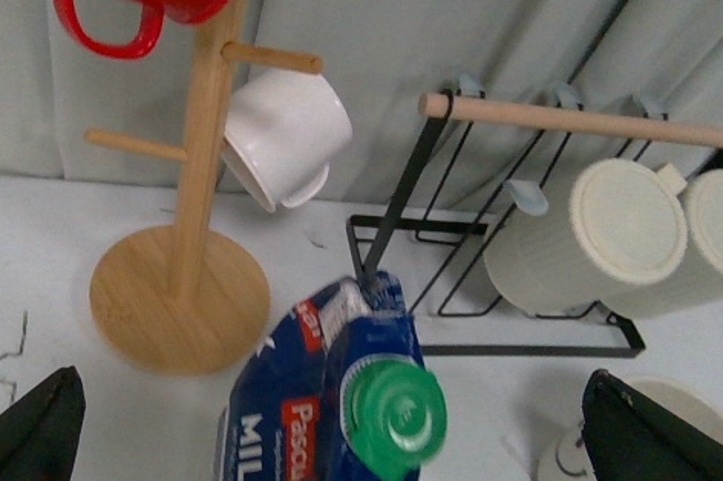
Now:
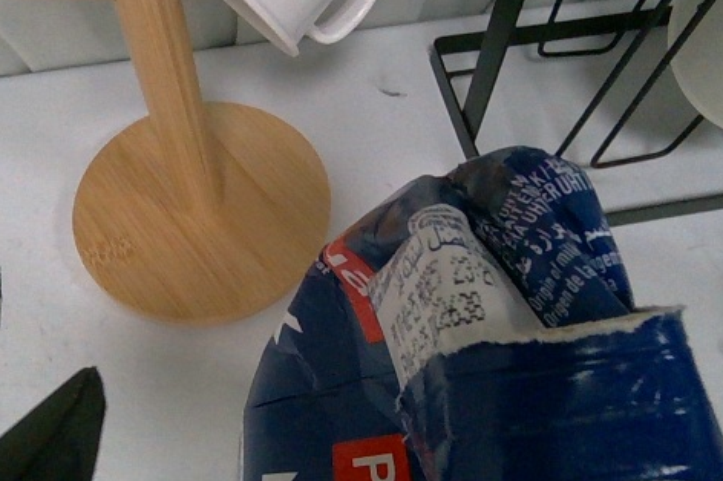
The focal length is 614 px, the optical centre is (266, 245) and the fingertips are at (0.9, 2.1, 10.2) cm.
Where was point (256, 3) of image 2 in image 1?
[261, 181]
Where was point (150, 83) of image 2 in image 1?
[185, 213]
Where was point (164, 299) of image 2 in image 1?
[149, 351]
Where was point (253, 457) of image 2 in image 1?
[237, 411]
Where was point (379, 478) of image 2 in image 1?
[304, 415]
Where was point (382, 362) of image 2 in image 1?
[314, 359]
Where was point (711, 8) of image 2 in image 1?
[502, 231]
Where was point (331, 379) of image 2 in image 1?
[286, 370]
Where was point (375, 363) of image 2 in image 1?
[310, 360]
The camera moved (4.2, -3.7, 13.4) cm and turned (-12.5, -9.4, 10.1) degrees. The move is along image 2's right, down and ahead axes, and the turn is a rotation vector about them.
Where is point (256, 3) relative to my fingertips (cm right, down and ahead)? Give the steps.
In image 1: (261, 181)
Lens distortion: small
With the camera's turn undone = (261, 181) rotated by (12.5, 9.4, -10.1) degrees = (340, 32)
Disparity in x = 340 - 256 = 84 px
Pixels from centre = 340 - 266 = 74 px
Depth = (focal length · move right - pixels from centre · move ahead) / disparity = (614 · 4.2 - 74 · 13.4) / 84 = (2578.8 - 991.6) / 84 = 1587.2 / 84 = 18.9 cm
Right of the camera = (x - centre x) · depth / focal length = (256 - 266) · 18.9 / 614 = -0.3 cm
Down from the camera = (y - centre y) · depth / focal length = (3 - 245) · 18.9 / 614 = -7.4 cm
Offset = (right, down, depth) - fingertips = (-0.3, -7.4, 18.9) - (0.9, 2.1, 10.2) = (-1.2, -9.5, 8.7) cm
Would the fingertips close on that exact spot? no
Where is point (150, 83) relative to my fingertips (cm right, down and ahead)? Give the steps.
In image 1: (185, 213)
Lens distortion: small
With the camera's turn undone = (185, 213) rotated by (12.5, 9.4, -10.1) degrees = (269, 83)
Disparity in x = 269 - 150 = 119 px
Pixels from centre = 269 - 266 = 3 px
Depth = (focal length · move right - pixels from centre · move ahead) / disparity = (614 · 4.2 - 3 · 13.4) / 119 = (2578.8 - 40.2) / 119 = 2538.6 / 119 = 21.3 cm
Right of the camera = (x - centre x) · depth / focal length = (150 - 266) · 21.3 / 614 = -4.0 cm
Down from the camera = (y - centre y) · depth / focal length = (83 - 245) · 21.3 / 614 = -5.6 cm
Offset = (right, down, depth) - fingertips = (-4.0, -5.6, 21.3) - (0.9, 2.1, 10.2) = (-4.9, -7.7, 11.1) cm
Would the fingertips close on that exact spot? no
